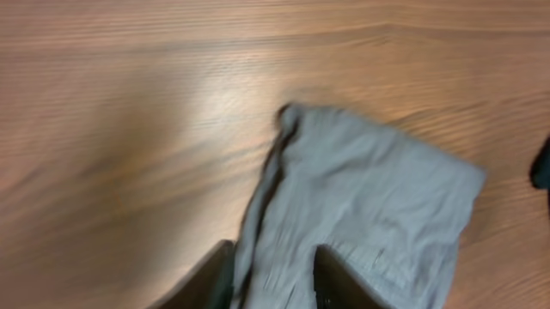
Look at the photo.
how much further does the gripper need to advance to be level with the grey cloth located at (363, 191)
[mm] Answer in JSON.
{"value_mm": 166}
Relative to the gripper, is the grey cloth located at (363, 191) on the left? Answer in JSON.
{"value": false}
